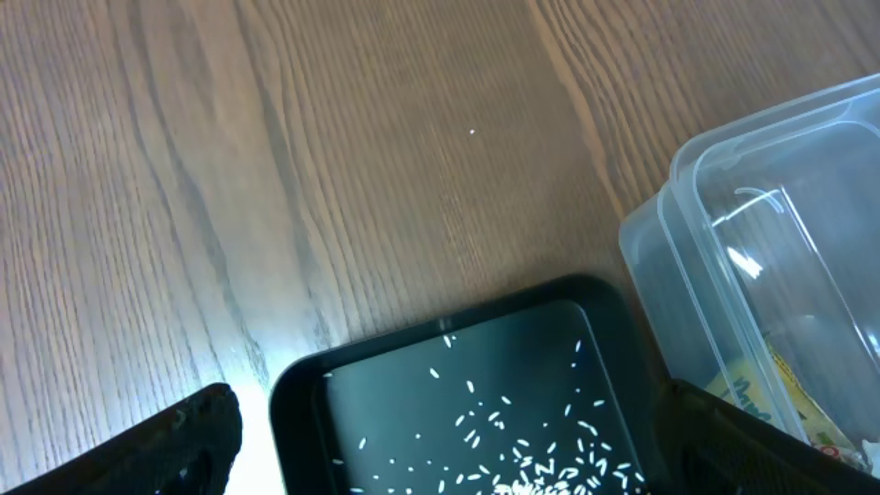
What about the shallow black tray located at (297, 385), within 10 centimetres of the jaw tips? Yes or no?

No.

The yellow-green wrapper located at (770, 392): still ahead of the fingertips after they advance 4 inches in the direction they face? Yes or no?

No.

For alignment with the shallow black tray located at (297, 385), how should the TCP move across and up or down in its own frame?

Left: 8.1 centimetres; down: 10.6 centimetres.

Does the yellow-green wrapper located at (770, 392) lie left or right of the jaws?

Right.

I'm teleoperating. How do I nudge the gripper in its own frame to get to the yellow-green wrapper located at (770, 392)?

Right: 12.3 centimetres; down: 4.9 centimetres; forward: 5.5 centimetres.

